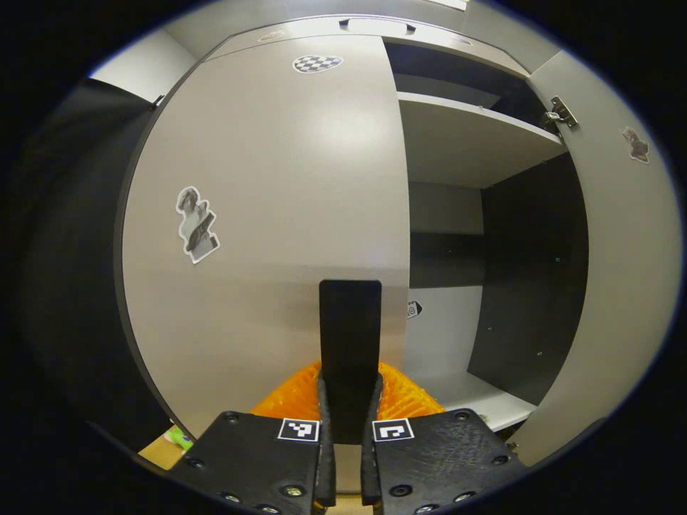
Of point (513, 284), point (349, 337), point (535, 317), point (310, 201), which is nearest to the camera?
point (349, 337)

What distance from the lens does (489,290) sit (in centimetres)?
38.1

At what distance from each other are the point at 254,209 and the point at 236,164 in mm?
47

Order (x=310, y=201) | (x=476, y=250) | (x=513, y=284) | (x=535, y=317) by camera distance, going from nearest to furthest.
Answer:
1. (x=310, y=201)
2. (x=535, y=317)
3. (x=513, y=284)
4. (x=476, y=250)

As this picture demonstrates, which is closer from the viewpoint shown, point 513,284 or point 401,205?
point 401,205

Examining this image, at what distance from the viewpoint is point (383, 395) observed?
95 mm

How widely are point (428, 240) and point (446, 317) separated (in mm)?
191

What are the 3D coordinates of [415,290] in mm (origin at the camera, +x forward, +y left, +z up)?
(434, -143, -73)

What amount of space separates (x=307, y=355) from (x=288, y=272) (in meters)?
0.071

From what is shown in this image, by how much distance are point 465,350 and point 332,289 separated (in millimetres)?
485

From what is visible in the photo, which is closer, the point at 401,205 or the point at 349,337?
the point at 349,337

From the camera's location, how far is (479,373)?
36.3 centimetres

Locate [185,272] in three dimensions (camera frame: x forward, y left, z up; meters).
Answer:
(0.148, 0.124, -0.013)

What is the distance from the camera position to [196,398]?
151 mm

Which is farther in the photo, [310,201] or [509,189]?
[509,189]

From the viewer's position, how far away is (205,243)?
0.482 feet

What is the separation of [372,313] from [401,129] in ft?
0.504

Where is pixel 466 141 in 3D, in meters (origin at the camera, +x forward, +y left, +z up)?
(0.220, -0.151, 0.165)

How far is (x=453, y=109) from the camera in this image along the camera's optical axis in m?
0.158

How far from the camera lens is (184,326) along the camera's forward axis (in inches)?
5.89

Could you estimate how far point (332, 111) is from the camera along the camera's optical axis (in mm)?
147

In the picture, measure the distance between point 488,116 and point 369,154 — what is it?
151 millimetres

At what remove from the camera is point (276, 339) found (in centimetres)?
15.2
